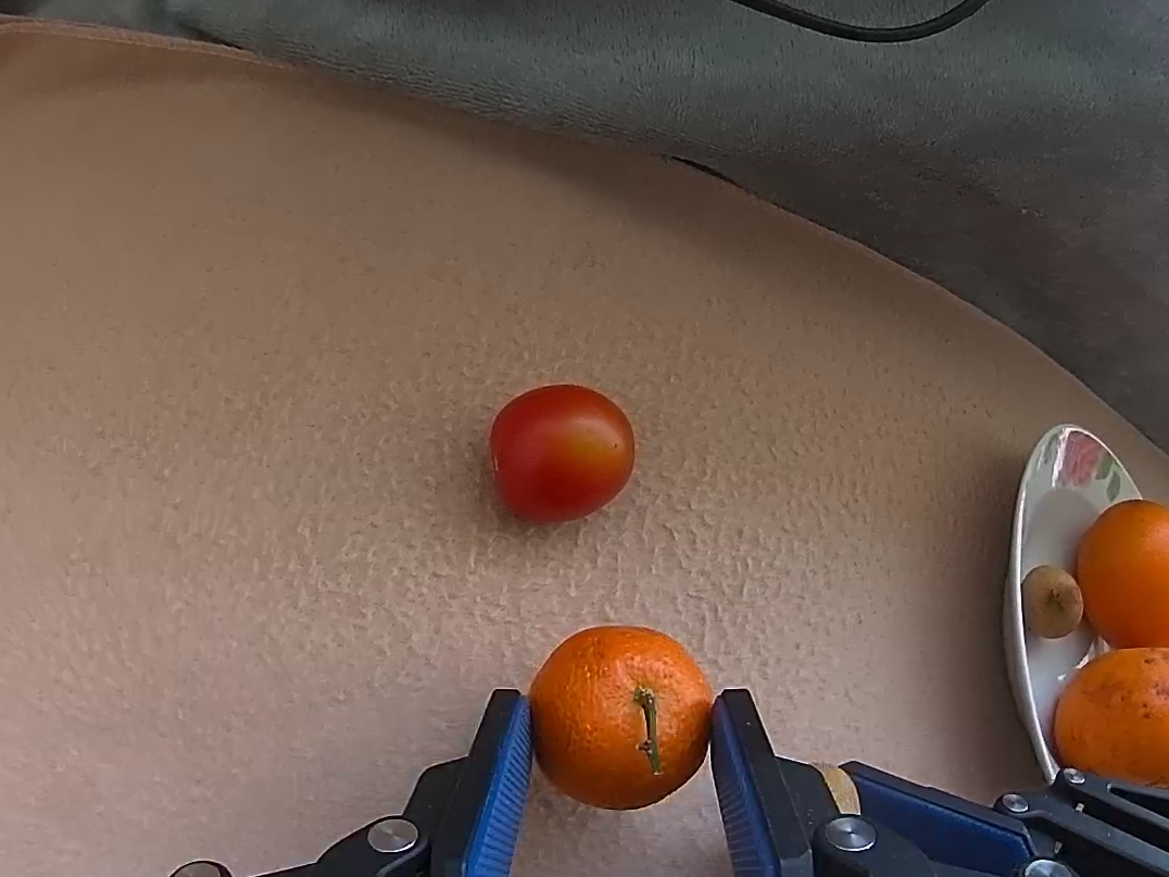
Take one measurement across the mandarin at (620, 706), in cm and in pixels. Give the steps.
Physical size ≈ 3.5 cm
Opposite edges: (620, 625), (620, 811)
Size in pixels = 811 − 625 = 186 px
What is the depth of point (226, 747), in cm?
11.6
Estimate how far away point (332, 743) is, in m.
0.126
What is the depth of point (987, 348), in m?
0.257
